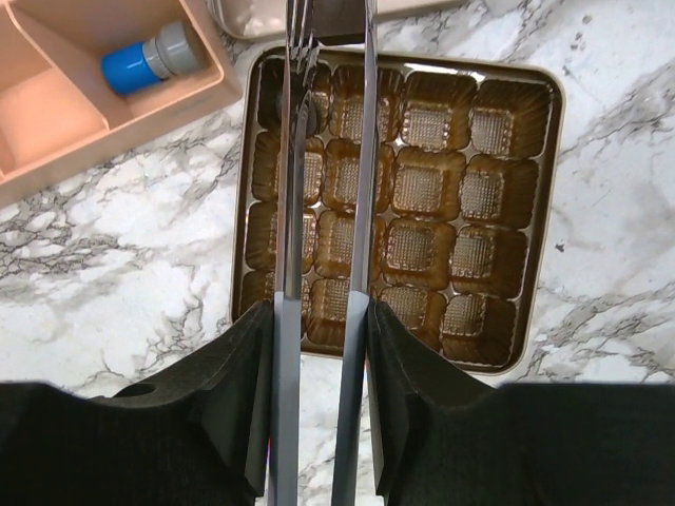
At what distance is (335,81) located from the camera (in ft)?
0.815

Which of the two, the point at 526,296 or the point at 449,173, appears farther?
the point at 449,173

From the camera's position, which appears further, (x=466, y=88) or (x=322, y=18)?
(x=466, y=88)

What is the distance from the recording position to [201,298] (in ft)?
1.035

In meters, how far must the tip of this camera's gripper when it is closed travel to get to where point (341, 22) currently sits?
0.105

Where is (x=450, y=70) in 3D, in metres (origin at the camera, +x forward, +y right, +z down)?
(0.237, 0.063, -0.108)

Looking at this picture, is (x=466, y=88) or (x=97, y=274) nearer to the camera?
(x=466, y=88)

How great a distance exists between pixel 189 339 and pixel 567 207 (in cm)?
29.9

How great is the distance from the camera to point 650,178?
0.289 meters

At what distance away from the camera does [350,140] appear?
28.8 cm

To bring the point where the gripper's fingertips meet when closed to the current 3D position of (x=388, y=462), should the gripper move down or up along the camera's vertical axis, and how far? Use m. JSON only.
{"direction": "down", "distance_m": 0.018}

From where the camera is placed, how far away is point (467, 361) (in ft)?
0.858

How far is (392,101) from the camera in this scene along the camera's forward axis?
0.876 ft

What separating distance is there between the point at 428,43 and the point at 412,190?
0.103 metres

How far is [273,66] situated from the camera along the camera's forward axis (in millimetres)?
246

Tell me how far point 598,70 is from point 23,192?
42.0cm

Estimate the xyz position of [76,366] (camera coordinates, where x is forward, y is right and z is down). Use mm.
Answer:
(327, -211, 86)

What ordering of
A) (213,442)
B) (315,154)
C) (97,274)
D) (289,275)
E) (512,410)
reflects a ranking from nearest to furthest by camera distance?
(512,410)
(213,442)
(289,275)
(315,154)
(97,274)

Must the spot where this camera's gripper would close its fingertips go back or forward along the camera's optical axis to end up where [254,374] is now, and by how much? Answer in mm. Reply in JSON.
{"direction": "back", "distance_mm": 51}

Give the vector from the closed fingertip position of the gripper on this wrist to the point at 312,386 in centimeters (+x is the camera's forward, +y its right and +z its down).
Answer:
(17.0, -1.5, 8.0)

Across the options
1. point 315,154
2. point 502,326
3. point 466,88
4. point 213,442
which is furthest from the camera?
point 315,154

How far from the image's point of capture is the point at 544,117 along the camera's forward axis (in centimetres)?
24.2

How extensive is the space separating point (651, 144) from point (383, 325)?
286 millimetres

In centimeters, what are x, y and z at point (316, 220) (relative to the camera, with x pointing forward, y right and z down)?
(29.8, -1.7, -2.7)

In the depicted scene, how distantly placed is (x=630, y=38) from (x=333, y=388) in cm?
32.5

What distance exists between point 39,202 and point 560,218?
0.390m

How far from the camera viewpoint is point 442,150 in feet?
0.944
